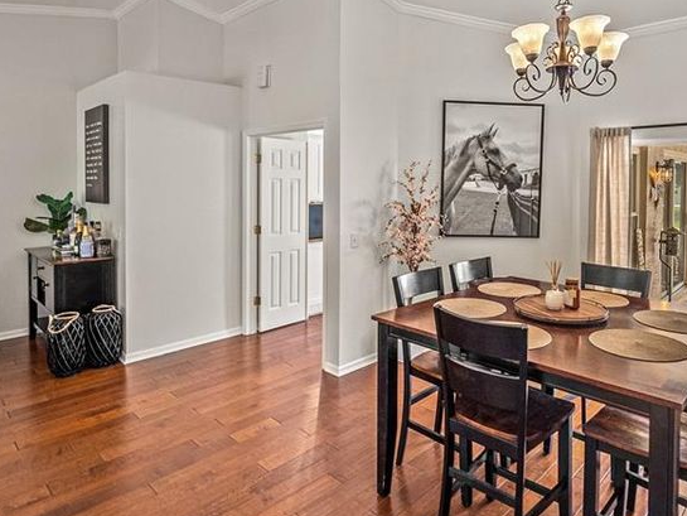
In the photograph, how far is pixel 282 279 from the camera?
16.9ft

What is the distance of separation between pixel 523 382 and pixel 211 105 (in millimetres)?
3853

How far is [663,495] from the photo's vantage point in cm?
154

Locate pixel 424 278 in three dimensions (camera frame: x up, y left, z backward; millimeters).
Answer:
(-101, -508, -2902)

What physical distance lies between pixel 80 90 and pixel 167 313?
8.14 ft

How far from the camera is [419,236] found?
4.03 meters

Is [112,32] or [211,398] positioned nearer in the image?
[211,398]

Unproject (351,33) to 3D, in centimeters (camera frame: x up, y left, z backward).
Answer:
(180, -8, -364)

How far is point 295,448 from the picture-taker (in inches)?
117

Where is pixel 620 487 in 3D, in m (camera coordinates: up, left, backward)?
(-0.96, -1.20, -2.07)

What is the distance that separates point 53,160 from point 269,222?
221cm

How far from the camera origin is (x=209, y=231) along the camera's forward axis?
4.67 m

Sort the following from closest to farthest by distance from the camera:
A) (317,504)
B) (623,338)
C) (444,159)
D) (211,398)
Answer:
(623,338)
(317,504)
(211,398)
(444,159)

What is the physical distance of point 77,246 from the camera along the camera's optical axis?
4429mm

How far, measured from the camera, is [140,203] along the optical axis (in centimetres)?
425

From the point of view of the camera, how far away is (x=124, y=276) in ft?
14.2

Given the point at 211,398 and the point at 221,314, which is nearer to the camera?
the point at 211,398

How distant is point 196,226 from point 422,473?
2.97m

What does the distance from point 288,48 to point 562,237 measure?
122 inches

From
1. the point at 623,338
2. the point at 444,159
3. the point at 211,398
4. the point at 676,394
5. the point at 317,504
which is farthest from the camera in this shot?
the point at 444,159

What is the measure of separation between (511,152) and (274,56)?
2371 millimetres

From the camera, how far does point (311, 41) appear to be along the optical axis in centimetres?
382
